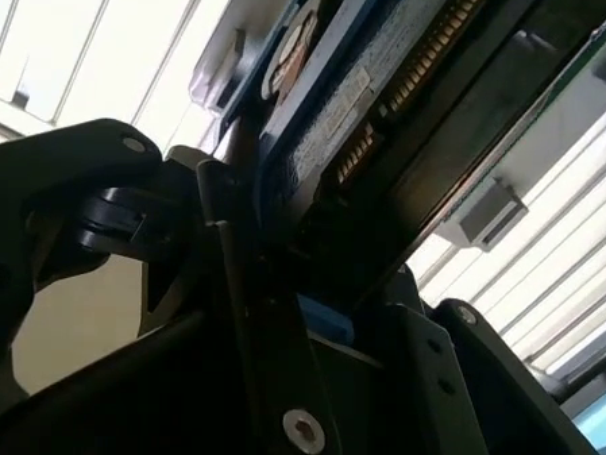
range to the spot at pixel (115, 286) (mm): 370
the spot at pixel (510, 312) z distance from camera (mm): 394
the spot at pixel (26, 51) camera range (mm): 272
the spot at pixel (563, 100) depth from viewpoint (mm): 297
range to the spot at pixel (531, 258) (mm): 368
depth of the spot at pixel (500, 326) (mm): 400
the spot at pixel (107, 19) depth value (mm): 265
